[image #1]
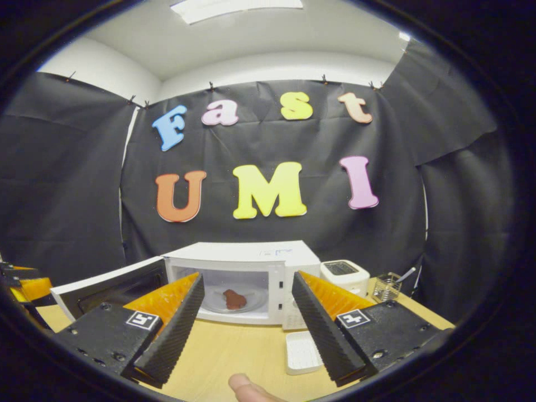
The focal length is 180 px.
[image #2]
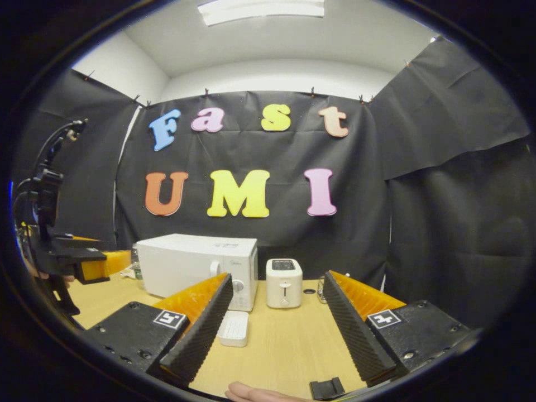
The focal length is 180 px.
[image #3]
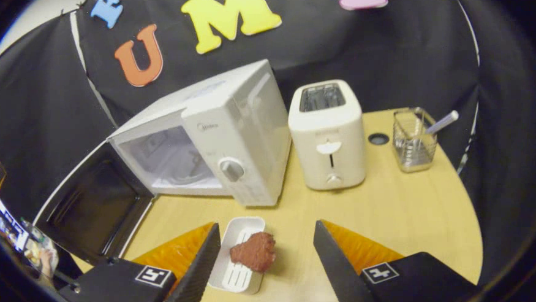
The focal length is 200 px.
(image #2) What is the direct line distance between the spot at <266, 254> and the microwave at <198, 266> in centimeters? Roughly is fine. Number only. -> 51
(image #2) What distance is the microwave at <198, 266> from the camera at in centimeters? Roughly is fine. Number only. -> 49
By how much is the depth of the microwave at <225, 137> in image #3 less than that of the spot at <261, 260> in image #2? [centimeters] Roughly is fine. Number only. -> 66
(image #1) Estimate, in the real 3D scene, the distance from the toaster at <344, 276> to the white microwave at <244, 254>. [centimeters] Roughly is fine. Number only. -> 31
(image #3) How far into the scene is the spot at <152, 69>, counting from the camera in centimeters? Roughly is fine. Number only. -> 69
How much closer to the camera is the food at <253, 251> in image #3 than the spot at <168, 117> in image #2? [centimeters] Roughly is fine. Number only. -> 87
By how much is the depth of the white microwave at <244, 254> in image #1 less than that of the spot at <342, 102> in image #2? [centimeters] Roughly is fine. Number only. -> 63
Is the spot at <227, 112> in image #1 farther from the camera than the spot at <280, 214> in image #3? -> yes
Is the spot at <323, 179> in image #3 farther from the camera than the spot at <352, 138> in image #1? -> no
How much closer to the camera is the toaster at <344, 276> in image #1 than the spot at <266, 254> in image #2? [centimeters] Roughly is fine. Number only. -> 48
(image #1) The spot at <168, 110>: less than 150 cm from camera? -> yes
